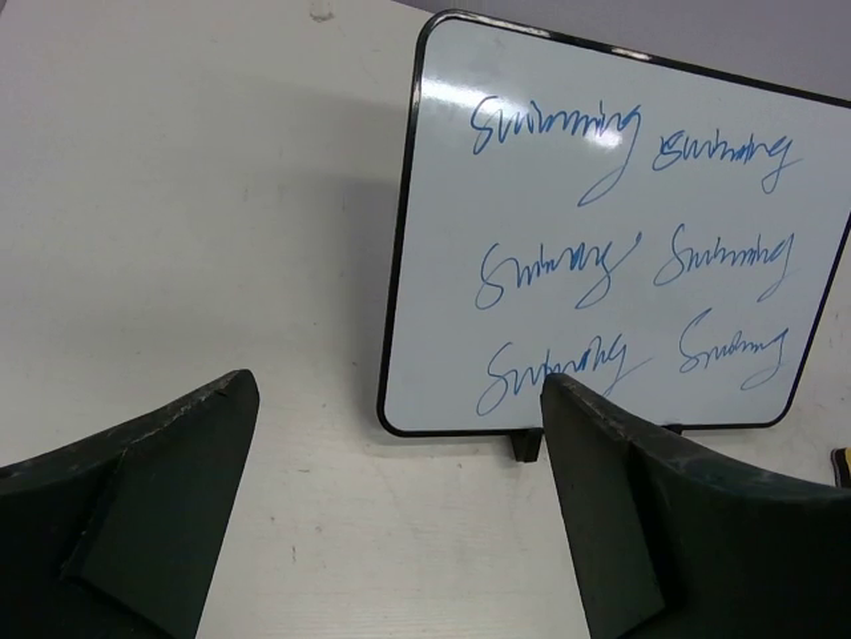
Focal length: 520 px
left or right to line up w/ the whiteboard seen at (621, 222)? Tell me briefly.

Confirmed: right.

What forward advance puts the fingertips level with the whiteboard seen at (621, 222)? Tell me briefly.

9 inches in the pointing direction.

